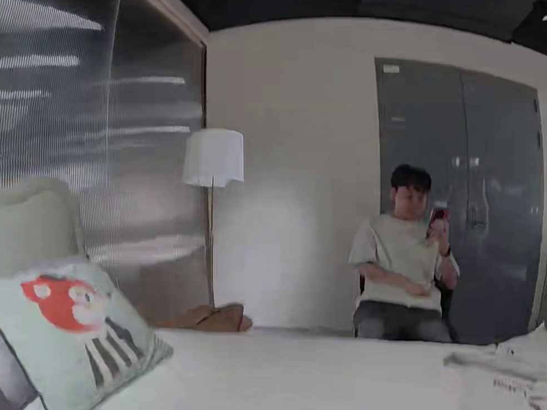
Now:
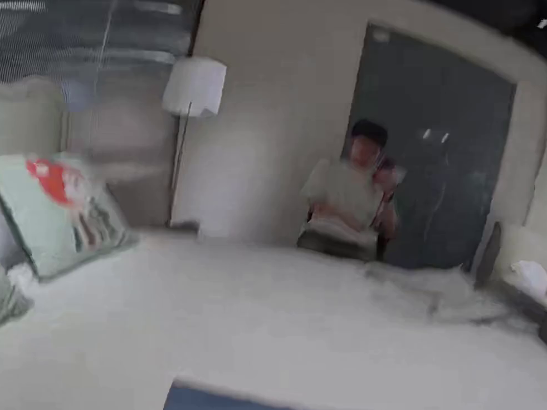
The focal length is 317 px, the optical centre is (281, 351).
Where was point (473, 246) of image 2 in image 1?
[533, 272]
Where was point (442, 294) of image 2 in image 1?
[537, 376]
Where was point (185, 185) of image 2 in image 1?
[223, 258]
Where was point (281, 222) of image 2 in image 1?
[331, 282]
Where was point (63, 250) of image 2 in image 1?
[78, 392]
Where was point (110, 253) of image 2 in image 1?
[139, 379]
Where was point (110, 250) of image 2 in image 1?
[138, 376]
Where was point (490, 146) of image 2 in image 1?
[528, 161]
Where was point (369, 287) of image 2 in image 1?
[455, 386]
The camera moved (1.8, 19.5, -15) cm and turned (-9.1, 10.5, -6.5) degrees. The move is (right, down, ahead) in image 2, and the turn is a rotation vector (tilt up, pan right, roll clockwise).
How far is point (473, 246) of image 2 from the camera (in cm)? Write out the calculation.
Same point in image 1: (533, 272)
Lens distortion: too large to triangulate
Depth by eye ≈ 248.0 cm
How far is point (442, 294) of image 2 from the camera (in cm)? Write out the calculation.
Same point in image 1: (537, 376)
Lens distortion: too large to triangulate
Depth by eye ≈ 91.1 cm
